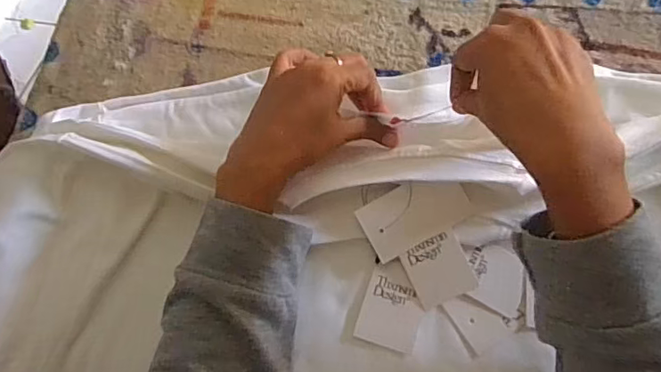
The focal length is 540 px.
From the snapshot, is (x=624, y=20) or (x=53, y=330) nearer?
(x=53, y=330)

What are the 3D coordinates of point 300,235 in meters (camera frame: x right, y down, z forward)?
(-0.021, 0.035, 0.386)

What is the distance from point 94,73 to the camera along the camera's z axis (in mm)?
500

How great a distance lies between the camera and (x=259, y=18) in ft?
1.69

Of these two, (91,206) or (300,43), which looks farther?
(300,43)

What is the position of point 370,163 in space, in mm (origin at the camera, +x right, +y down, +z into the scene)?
(31, -18, 417)

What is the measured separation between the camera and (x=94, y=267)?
16.49 inches

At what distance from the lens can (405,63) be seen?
487 mm

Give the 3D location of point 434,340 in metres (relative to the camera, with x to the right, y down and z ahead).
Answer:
(0.076, 0.112, 0.391)

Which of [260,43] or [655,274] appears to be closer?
[655,274]

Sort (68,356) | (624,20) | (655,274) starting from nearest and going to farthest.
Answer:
(655,274), (68,356), (624,20)

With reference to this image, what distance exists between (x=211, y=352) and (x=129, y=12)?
351mm

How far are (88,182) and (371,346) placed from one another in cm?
25.9

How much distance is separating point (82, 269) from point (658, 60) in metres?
0.51

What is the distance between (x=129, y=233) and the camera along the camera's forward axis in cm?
43.0

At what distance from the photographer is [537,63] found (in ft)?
0.97

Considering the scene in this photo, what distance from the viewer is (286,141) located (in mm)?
367

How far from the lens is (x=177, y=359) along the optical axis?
34.0cm

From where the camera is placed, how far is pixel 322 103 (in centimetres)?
37.4

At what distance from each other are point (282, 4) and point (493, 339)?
35.4 cm

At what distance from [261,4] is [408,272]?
0.969 ft

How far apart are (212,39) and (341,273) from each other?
0.26 meters

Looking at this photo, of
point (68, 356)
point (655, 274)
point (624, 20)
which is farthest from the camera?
point (624, 20)
